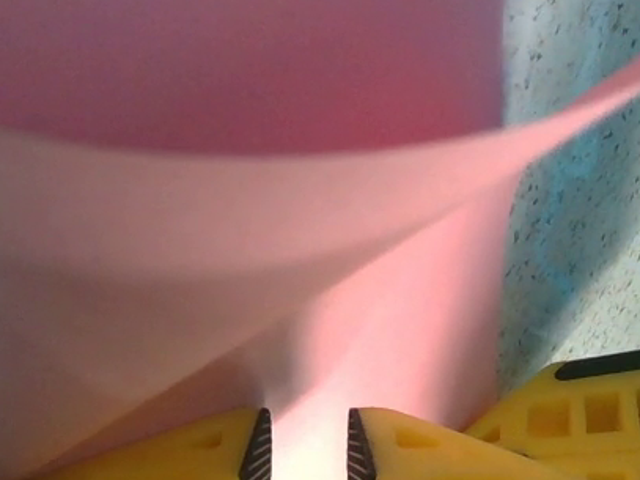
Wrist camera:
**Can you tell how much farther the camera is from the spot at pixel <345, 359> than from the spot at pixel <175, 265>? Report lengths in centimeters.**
3.4 cm

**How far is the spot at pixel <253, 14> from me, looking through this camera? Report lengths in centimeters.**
6.5 cm

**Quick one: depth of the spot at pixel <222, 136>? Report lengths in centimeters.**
6.8 cm

